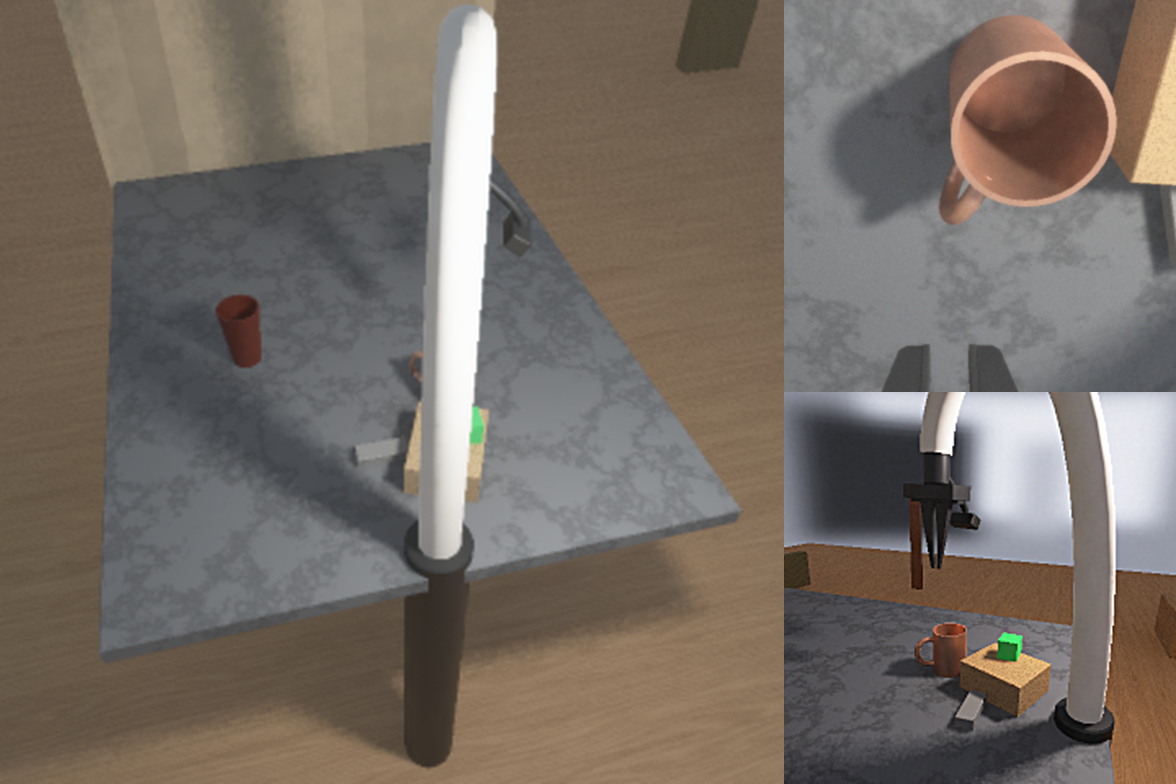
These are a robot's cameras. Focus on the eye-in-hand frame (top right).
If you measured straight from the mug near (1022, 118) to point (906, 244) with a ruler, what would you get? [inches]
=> Roughly 4.5 in
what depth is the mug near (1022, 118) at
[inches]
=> Roughly 11.3 in
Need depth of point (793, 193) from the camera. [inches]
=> Roughly 12.0 in
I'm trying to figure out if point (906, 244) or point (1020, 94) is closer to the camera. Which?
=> Point (1020, 94)
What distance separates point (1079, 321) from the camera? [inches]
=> Roughly 14.5 in
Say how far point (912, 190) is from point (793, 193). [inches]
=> Roughly 3.0 in
